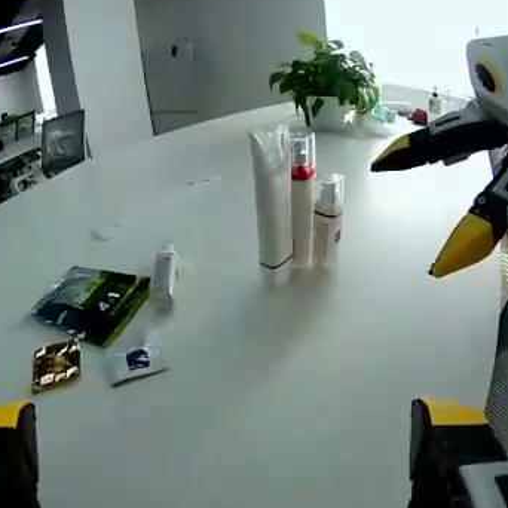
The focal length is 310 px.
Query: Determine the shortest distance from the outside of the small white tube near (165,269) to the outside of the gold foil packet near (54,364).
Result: 9.5 centimeters
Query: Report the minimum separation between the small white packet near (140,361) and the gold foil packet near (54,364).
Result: 3.0 centimeters
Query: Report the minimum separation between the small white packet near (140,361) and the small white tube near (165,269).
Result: 5.1 centimeters
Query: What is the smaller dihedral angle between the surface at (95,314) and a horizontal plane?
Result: 2 deg
